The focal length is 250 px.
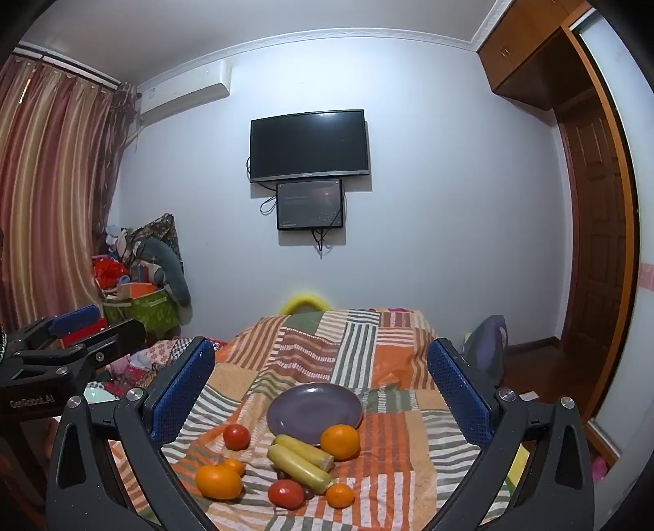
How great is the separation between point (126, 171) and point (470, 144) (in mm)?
2761

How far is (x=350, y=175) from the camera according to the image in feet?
4.69

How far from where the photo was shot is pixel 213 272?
5.412 ft

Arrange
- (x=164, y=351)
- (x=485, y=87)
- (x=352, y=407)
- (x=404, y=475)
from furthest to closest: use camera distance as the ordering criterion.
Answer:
(x=485, y=87) → (x=164, y=351) → (x=352, y=407) → (x=404, y=475)

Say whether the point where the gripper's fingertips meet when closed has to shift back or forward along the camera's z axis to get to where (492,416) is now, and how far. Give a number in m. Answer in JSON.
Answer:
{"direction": "back", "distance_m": 0.069}

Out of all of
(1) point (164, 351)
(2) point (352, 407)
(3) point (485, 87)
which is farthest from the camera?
(3) point (485, 87)

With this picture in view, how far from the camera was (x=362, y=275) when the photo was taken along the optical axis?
1.54m

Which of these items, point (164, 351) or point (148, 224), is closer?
point (164, 351)

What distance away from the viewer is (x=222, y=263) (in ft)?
5.36

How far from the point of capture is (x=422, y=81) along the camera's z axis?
1294mm

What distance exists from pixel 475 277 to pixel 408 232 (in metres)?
0.56

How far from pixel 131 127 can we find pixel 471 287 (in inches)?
122.89

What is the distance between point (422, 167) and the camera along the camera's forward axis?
139.8cm

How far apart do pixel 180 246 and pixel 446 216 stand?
6.022 feet

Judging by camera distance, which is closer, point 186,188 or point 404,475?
point 404,475

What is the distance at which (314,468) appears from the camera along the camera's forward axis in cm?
28.2

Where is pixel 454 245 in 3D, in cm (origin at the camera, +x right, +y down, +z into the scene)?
(85.9, -16.2, 144.2)

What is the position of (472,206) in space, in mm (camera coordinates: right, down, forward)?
(992, -420, 1390)

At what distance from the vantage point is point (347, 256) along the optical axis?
1.53 m

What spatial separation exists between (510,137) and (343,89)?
4.154 feet

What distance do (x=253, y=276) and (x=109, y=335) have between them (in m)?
1.55

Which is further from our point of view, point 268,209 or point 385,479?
point 268,209

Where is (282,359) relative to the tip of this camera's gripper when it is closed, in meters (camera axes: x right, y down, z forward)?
(-0.105, 0.209, 0.541)

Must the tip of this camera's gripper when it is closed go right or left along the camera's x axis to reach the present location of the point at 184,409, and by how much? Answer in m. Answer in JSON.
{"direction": "left", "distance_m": 0.055}

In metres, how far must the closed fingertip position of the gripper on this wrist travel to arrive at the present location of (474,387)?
0.08

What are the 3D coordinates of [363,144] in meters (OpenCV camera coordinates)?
(0.260, -0.754, 1.362)

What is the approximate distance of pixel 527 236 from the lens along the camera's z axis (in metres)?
1.36
